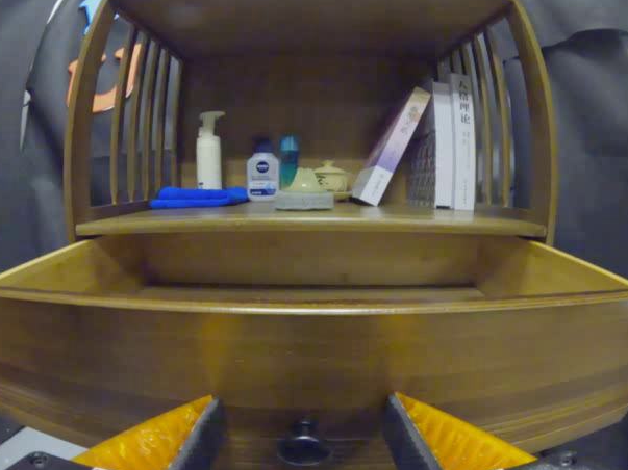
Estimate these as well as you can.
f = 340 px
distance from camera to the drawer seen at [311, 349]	13.3 centimeters
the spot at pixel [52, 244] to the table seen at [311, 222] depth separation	57.6 centimeters
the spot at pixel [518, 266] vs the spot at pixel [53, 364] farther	the spot at pixel [518, 266]
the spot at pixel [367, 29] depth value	47.4 centimeters
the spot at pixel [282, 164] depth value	61.9 centimeters
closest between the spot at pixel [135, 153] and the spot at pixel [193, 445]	the spot at pixel [193, 445]
